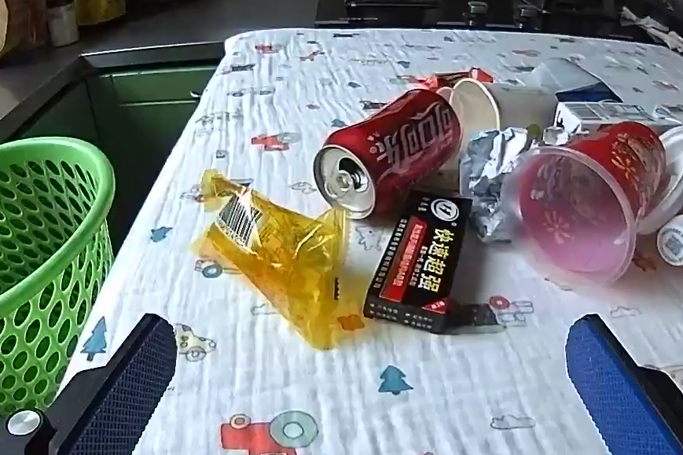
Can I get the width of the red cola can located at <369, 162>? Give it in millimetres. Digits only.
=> 54
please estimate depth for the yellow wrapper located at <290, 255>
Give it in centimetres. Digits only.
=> 23.9
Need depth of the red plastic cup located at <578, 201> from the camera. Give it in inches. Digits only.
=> 12.8
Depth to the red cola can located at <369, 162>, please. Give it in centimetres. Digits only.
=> 30.5
